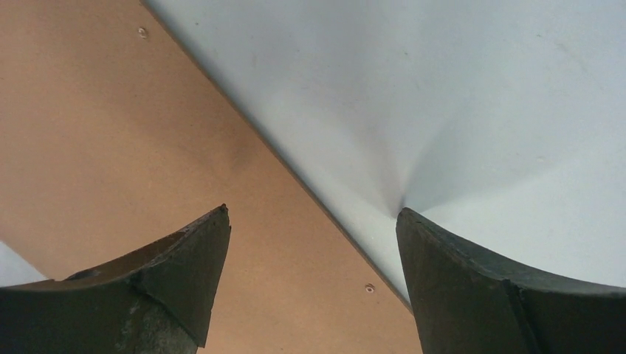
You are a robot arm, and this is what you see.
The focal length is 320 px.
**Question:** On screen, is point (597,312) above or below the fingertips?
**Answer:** Below

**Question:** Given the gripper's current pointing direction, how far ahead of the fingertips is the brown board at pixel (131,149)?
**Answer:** 48 millimetres

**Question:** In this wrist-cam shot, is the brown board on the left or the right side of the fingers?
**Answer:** Left

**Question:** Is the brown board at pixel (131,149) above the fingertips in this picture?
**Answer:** Yes

